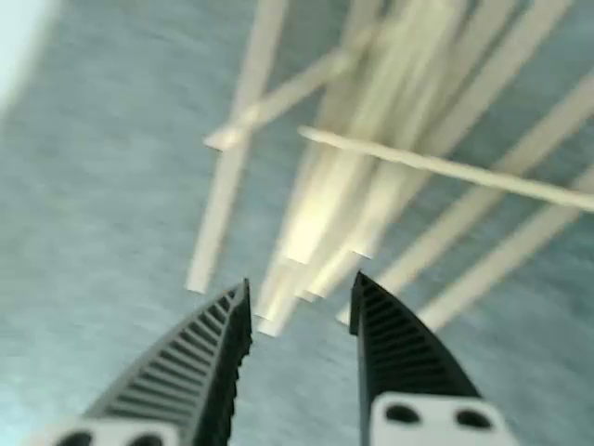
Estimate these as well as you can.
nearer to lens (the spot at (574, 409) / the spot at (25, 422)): The spot at (574, 409).
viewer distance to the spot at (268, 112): 241 mm.
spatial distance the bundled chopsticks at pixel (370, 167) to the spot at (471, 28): 80 mm.
